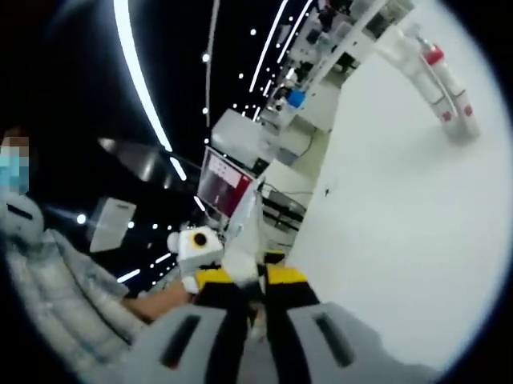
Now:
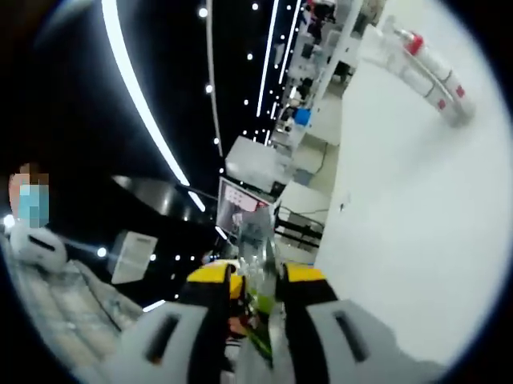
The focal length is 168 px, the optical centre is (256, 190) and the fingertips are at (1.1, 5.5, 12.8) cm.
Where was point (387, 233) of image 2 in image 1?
[371, 227]
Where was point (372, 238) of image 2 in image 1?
[355, 229]
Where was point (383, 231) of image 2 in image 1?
[367, 224]
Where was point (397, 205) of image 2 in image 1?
[385, 201]
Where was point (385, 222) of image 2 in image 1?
[370, 216]
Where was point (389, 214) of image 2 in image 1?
[375, 209]
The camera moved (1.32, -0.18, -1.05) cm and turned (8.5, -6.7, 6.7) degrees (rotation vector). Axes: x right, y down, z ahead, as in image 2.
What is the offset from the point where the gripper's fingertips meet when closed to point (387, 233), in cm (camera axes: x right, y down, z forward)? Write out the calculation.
Match in image 1: (371, 227)
Lens distortion: too large to triangulate
Depth ~ 22.7 cm
Right of the camera ~ 23.5 cm
Down from the camera ~ 7.7 cm
From the fingertips = (right, down, depth) - fingertips = (23.5, 7.7, 22.7) - (1.1, 5.5, 12.8) = (22.4, 2.2, 9.9) cm
Between the fingers? no
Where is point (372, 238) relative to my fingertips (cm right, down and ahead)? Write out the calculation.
Match in image 1: (355, 229)
Lens distortion: too large to triangulate
Depth ~ 26.7 cm
Right of the camera ~ 23.0 cm
Down from the camera ~ 9.5 cm
From the fingertips = (right, down, depth) - fingertips = (23.0, 9.5, 26.7) - (1.1, 5.5, 12.8) = (21.9, 4.0, 13.9) cm
Between the fingers? no
